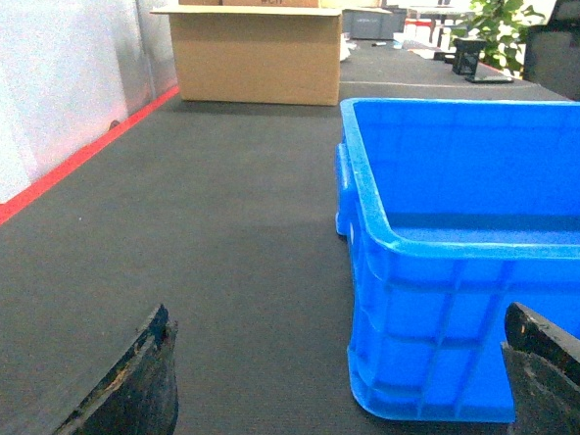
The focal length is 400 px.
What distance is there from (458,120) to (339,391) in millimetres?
348

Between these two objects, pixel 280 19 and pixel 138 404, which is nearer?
pixel 138 404

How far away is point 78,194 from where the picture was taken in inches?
25.62

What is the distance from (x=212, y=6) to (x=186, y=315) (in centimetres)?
87.9

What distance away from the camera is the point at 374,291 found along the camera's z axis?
0.809ft

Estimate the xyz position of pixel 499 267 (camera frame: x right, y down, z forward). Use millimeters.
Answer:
(113, 27, 209)

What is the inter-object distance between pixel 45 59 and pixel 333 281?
26.69 inches

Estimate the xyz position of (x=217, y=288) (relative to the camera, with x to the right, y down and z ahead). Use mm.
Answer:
(-79, 78, 436)

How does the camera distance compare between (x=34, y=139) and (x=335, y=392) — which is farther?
(x=34, y=139)

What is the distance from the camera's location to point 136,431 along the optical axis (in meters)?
0.078

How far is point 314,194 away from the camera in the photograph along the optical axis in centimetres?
63.9

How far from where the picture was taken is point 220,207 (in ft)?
1.987

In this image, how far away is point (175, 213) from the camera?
1.944 feet

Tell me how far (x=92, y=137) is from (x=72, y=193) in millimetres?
281

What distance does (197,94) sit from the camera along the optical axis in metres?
1.121

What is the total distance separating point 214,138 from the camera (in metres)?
0.877

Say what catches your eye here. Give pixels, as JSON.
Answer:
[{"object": "potted green plant", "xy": [502, 22]}, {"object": "open cardboard carton", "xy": [257, 52]}]

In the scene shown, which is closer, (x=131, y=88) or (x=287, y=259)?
(x=287, y=259)
